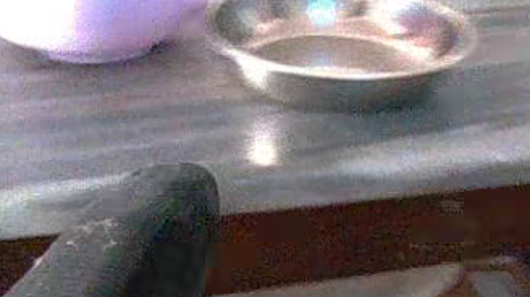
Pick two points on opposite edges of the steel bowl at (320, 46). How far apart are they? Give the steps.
Real span ≈ 12.5 cm
Endpoints: (214, 46), (474, 46)
Span in the image = 474 − 214 = 260 px
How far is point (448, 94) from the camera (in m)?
0.34
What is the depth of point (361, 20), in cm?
37.2
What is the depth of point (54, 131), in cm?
28.1
